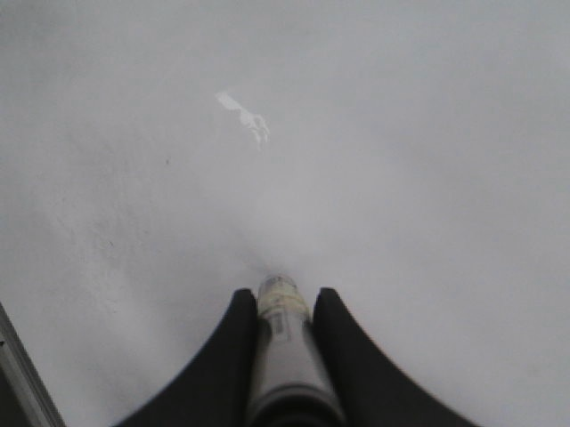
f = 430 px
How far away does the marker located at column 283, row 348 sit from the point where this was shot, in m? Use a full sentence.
From the viewpoint of this photo, the marker located at column 283, row 348 is 0.087 m away.
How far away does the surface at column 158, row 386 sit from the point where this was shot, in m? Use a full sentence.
From the viewpoint of this photo, the surface at column 158, row 386 is 0.219 m away.
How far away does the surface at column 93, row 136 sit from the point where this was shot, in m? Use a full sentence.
From the viewpoint of this photo, the surface at column 93, row 136 is 0.249 m away.
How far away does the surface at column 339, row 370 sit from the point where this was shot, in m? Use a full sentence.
From the viewpoint of this photo, the surface at column 339, row 370 is 0.077 m away.
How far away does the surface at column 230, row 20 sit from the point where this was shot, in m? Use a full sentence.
From the viewpoint of this photo, the surface at column 230, row 20 is 0.237 m away.
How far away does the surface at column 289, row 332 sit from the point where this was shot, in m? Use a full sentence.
From the viewpoint of this photo, the surface at column 289, row 332 is 0.100 m away.
